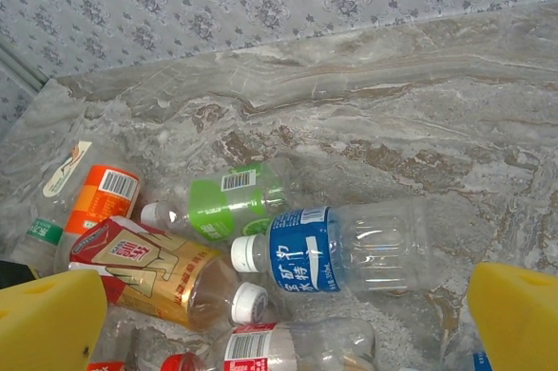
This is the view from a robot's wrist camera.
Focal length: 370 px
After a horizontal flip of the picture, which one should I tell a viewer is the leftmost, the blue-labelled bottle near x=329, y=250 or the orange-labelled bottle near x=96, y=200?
The blue-labelled bottle.
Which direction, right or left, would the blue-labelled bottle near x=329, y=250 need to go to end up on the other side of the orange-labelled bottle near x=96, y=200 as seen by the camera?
Left.
